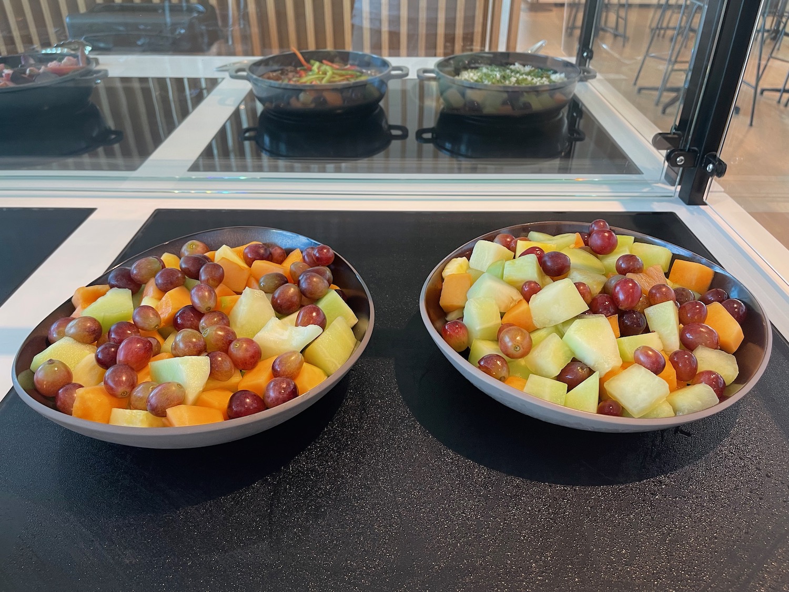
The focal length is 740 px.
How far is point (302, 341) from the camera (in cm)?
66.3
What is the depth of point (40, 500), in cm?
64.5
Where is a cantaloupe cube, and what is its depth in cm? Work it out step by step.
Location: (192, 416)
Edge pixels: (165, 418), (222, 414)
Span in pixels = √((222 - 165)² + (418 - 414)²) = 57 px
Real span ≈ 4.7 cm
Depth = focal length · real span / span in pixels = 740 · 4.7 / 57 = 61.0 cm
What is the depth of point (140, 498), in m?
0.644
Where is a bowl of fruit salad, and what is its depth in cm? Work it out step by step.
Location: (198, 340)
Edge pixels: (15, 388), (368, 296)
Span in pixels = √((368 - 15)² + (388 - 296)²) = 365 px
Real span ≈ 33.3 cm
Depth = focal length · real span / span in pixels = 740 · 33.3 / 365 = 67.5 cm
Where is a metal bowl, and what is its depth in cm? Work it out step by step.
Location: (216, 429)
Edge pixels: (39, 413), (371, 299)
Span in pixels = √((371 - 39)² + (413 - 299)²) = 351 px
Real span ≈ 30.0 cm
Depth = focal length · real span / span in pixels = 740 · 30.0 / 351 = 63.2 cm
